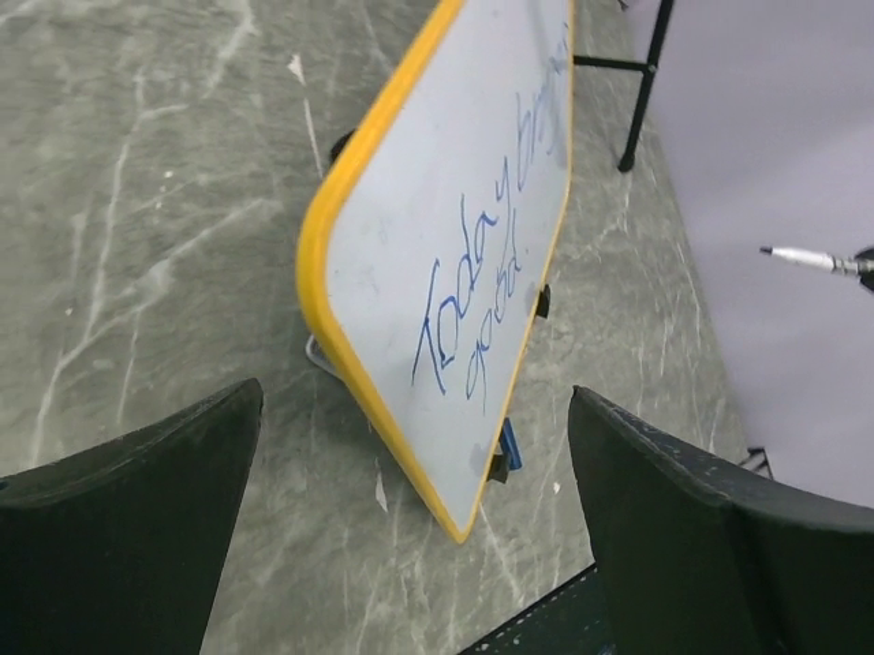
> In photo terms, if a rope tied to the white marker at (854, 266) is pulled leftwards, does the white marker at (854, 266) move toward the centre or away from the centre?
[A] toward the centre
[B] away from the centre
[A]
> With the gripper at the image centre, which of its sides is less likely to bump the white marker at (854, 266), right or left?
[A] right
[B] left
[B]
